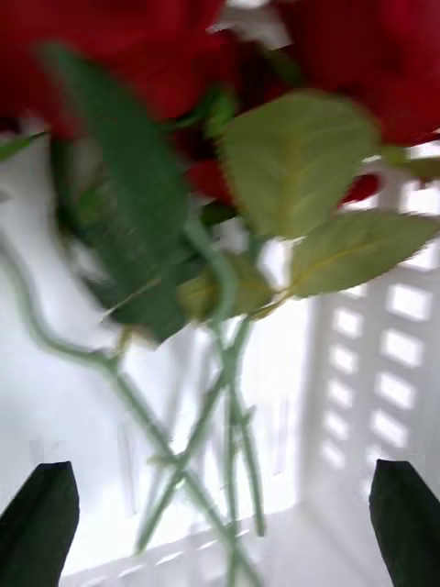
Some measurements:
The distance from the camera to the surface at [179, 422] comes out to 23.1 cm.
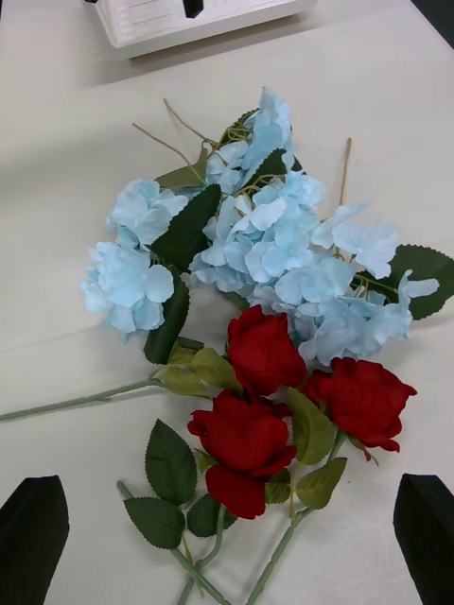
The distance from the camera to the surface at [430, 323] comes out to 37.1 cm.
